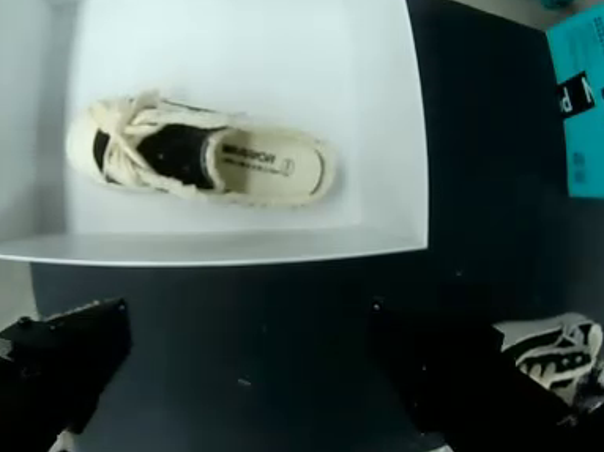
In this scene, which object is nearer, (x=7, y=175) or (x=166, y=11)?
(x=7, y=175)

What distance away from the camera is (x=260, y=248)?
24.5 centimetres

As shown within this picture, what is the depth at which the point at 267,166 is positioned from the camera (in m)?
0.31

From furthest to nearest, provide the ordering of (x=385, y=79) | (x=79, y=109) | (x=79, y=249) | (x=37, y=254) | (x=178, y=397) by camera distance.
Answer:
(x=178, y=397) > (x=79, y=109) > (x=385, y=79) > (x=79, y=249) > (x=37, y=254)

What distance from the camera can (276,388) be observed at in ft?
1.21

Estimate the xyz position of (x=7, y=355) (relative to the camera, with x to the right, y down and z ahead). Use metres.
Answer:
(-0.071, 0.036, 0.055)

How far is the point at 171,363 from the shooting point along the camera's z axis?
34.5 cm

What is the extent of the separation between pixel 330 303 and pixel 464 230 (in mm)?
191

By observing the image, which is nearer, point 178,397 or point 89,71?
point 89,71

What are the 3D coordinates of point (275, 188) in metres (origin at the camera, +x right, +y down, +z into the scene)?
(-0.025, -0.036, 0.315)

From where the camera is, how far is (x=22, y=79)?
0.777 feet

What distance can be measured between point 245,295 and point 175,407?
181 mm

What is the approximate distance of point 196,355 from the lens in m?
0.35

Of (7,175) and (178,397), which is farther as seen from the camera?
(178,397)

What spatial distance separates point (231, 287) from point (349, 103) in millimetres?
235

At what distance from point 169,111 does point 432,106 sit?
29.8cm

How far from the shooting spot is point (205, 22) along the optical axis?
30.3 cm

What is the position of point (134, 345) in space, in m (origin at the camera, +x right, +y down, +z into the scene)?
(-0.186, 0.144, 0.333)

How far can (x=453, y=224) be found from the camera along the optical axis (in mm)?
384

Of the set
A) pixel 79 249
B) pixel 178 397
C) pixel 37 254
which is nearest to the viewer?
pixel 37 254

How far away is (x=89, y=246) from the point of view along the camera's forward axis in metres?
0.24

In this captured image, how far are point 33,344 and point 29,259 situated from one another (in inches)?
6.86

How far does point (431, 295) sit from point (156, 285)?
1.057ft
